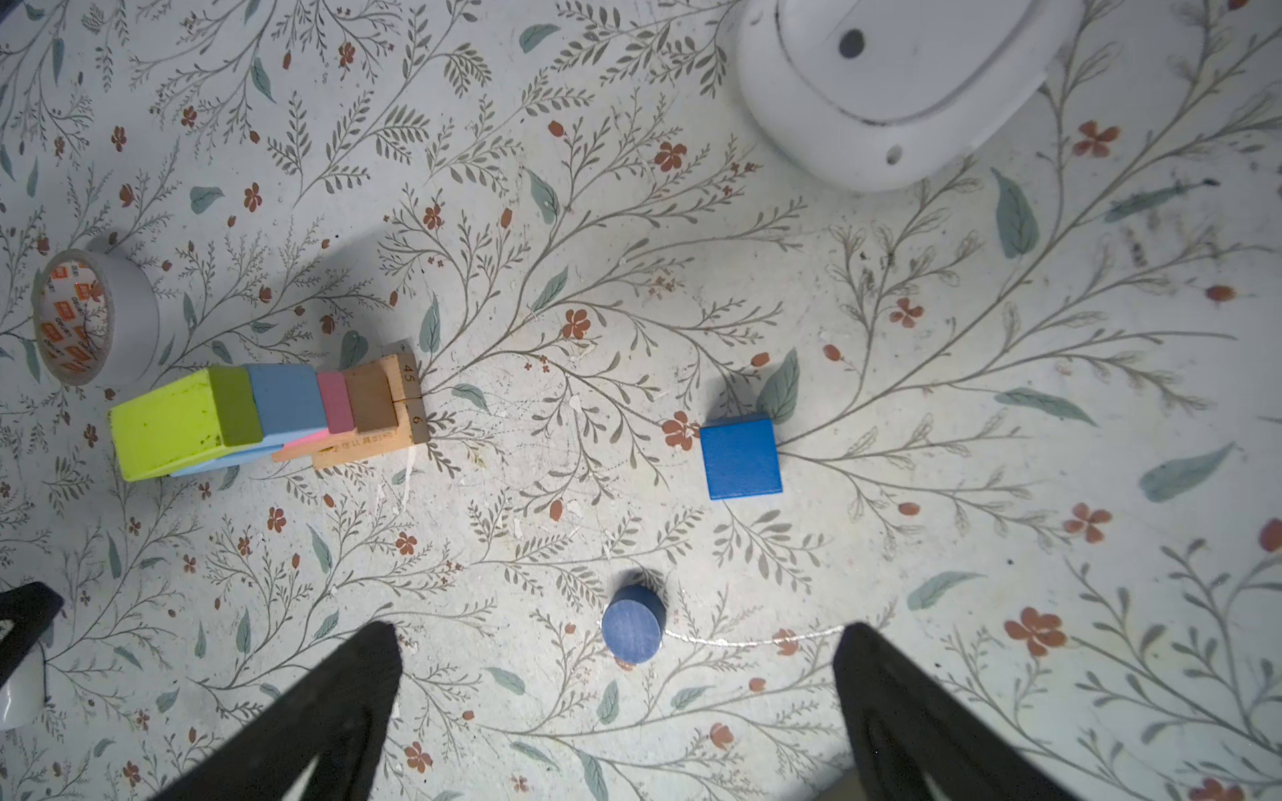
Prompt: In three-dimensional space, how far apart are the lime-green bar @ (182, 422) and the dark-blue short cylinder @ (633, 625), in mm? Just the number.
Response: 204

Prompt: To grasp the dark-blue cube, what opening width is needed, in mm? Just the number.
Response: 30

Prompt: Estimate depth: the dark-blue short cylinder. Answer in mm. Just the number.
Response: 218

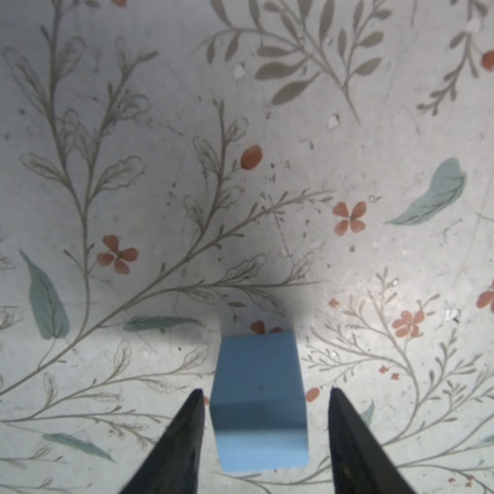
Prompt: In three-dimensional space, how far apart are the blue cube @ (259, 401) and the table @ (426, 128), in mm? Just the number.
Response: 95

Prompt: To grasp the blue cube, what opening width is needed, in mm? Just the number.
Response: 29

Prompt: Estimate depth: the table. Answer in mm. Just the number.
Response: 87

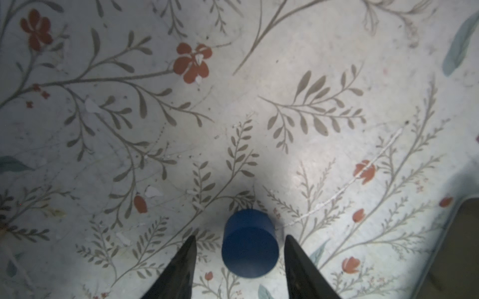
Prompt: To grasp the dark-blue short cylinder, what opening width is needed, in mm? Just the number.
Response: 29

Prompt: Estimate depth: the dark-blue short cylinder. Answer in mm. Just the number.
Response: 85

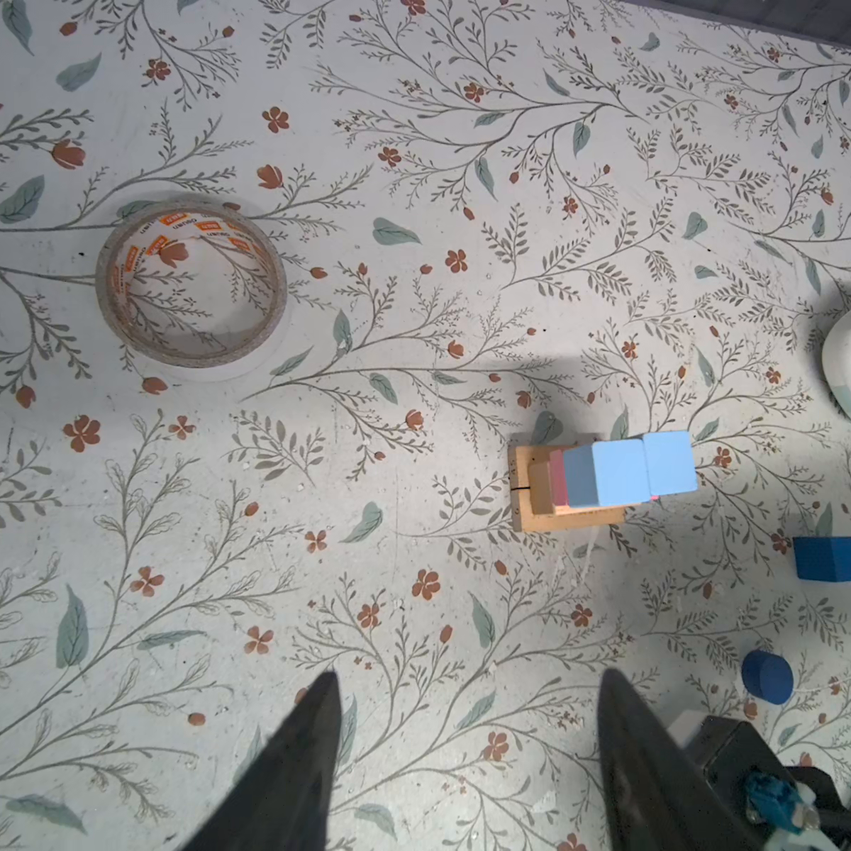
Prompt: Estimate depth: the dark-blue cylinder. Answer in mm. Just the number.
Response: 326

